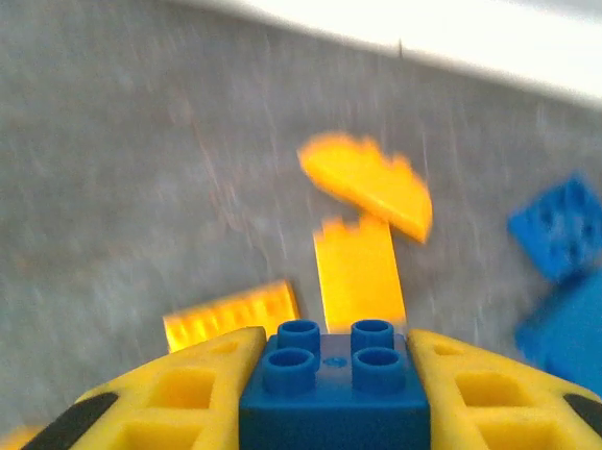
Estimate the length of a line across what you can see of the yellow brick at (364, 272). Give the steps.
Real size: about 3.1 cm
Opposite edges: (319, 279), (396, 268)
Size in pixels = sqrt((396 - 319)^2 + (279 - 268)^2) = 78 px
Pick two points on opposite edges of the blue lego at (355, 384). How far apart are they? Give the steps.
Real size: about 2.9 cm
Opposite edges: (247, 384), (420, 384)
Size in pixels = 420 - 247 = 173 px
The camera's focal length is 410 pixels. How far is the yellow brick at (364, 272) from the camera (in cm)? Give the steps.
Depth = focal length * real size / size in pixels = 410 * 3.1 / 78 = 16.3 cm
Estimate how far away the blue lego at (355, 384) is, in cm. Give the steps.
Depth = focal length * real size / size in pixels = 410 * 2.9 / 173 = 6.9 cm
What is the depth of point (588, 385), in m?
0.142
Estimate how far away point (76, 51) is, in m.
0.255
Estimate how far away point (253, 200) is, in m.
0.213
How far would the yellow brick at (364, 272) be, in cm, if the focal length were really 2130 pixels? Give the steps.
Depth = focal length * real size / size in pixels = 2130 * 3.1 / 78 = 84.7 cm
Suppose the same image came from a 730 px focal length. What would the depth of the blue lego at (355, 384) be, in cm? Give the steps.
Depth = focal length * real size / size in pixels = 730 * 2.9 / 173 = 12.2 cm
